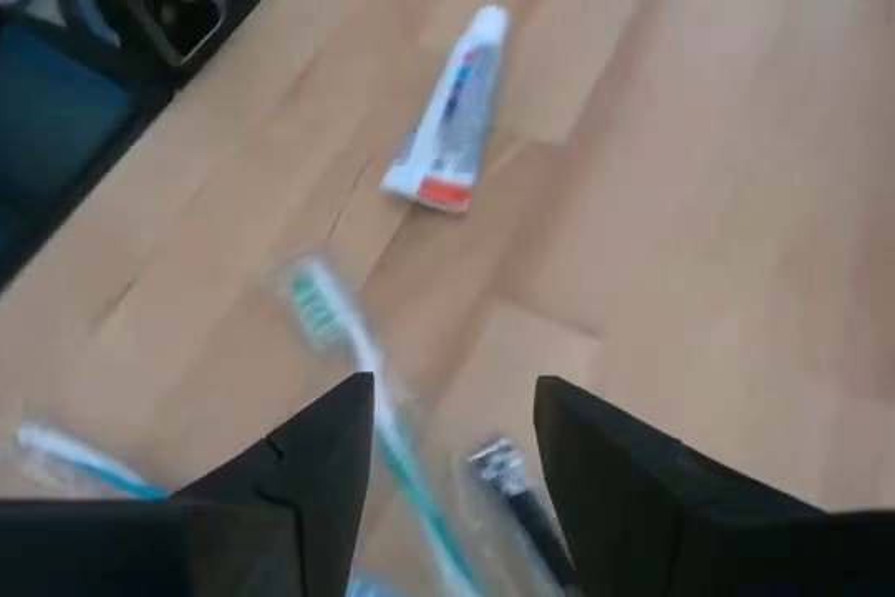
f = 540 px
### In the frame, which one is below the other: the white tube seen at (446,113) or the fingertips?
the fingertips

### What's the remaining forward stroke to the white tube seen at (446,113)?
14.9 centimetres

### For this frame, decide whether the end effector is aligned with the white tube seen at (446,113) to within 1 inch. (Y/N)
N

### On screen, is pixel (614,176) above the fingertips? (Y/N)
Y

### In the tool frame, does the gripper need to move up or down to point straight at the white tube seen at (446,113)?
up

